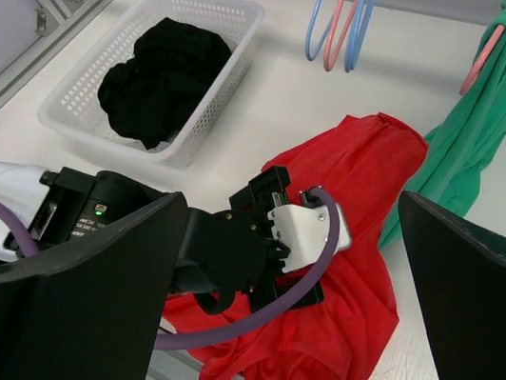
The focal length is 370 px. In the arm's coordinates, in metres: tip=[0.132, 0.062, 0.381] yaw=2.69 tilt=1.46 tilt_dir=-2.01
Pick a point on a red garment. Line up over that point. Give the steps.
Red garment: pixel (363, 160)
Where the gripper would land: (323, 326)
Gap right in the image ≈ 0.061 m
Gap up in the image ≈ 0.195 m
Image right, in the arm's axes = (cos(yaw), sin(yaw)) = (cos(2.69), sin(2.69)) = (-0.900, 0.436)
Image up, in the arm's axes = (-sin(yaw), cos(yaw)) = (-0.436, -0.900)
Move = gap right · image right + gap up · image up = 0.061 · (-0.900, 0.436) + 0.195 · (-0.436, -0.900) = (-0.140, -0.149) m
Goal = tip + move = (0.132, 0.062) + (-0.140, -0.149) = (-0.008, -0.087) m
Length of the move = √((-0.140)² + (-0.149)²) = 0.204 m
Already lined up (within 0.02 m)? 0.204 ≥ 0.02, so no
